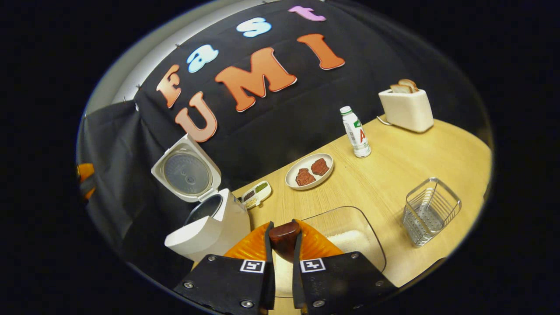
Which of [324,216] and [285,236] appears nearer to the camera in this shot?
[285,236]

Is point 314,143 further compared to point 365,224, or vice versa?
point 314,143

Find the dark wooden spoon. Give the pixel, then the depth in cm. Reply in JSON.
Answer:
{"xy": [284, 238], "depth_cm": 10.2}

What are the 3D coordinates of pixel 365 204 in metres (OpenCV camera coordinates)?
(0.187, 0.113, 0.262)

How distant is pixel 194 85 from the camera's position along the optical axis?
1.978 feet

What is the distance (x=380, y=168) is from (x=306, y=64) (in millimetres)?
644

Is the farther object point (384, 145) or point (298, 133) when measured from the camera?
point (298, 133)

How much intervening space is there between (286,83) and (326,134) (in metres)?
0.375

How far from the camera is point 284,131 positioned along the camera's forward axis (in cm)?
74.0

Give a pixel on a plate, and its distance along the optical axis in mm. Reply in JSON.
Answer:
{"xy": [309, 171], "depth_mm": 537}

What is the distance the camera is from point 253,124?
72.8cm

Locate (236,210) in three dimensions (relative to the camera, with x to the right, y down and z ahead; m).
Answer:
(-0.145, 0.179, 0.403)

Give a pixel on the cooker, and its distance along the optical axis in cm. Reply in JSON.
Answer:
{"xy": [210, 227], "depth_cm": 23.9}

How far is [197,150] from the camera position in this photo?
391mm

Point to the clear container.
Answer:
[350, 232]

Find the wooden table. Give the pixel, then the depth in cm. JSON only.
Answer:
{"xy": [393, 175], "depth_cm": 27.0}

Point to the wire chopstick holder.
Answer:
[431, 212]

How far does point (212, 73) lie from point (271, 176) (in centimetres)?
74.7

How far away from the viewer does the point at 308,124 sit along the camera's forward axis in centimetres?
71.5

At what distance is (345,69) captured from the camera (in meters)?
0.546

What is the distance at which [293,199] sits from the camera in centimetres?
44.5

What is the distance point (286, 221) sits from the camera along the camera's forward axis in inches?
14.43

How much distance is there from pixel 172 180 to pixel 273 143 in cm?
55.5
